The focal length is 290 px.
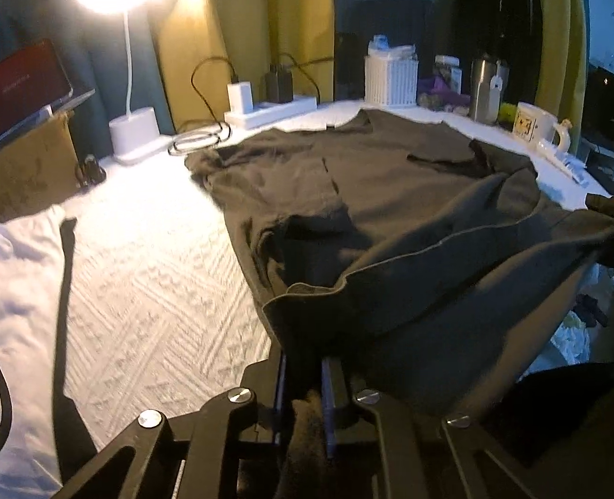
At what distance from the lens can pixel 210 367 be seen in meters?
0.162

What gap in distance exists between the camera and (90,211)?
0.304 m

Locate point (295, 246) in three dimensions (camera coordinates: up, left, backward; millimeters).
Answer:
(2, 8, -218)

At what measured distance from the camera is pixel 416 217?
26.5cm

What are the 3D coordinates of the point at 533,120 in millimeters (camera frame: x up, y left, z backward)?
(267, -452, -409)

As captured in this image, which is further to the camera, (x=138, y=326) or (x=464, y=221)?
(x=464, y=221)

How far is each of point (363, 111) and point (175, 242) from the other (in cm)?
40.0

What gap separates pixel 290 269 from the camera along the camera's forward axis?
203mm

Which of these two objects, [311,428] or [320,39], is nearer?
[311,428]

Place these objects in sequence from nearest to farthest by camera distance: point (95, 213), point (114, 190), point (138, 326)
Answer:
point (138, 326) → point (95, 213) → point (114, 190)

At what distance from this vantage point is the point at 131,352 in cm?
16.5

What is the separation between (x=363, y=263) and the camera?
206 millimetres

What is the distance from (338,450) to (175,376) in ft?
0.434

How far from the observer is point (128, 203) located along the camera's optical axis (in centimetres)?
31.3

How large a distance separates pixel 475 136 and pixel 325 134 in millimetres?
301

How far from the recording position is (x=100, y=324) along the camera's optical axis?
0.180 m

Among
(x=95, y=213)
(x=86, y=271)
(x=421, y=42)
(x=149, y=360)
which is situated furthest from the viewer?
(x=421, y=42)

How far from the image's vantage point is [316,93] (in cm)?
59.3

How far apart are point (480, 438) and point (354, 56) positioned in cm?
69.9

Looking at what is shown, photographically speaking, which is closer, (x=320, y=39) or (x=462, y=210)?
(x=462, y=210)

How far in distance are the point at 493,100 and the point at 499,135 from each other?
8.3 cm

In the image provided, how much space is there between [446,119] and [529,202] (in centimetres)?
35.3

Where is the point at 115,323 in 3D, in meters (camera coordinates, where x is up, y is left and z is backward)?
(-0.054, 0.146, -0.182)
